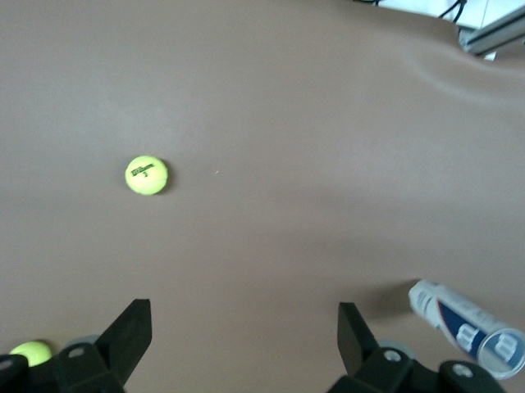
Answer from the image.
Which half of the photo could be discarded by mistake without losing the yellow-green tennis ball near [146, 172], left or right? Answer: right
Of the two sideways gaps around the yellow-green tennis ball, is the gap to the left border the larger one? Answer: no
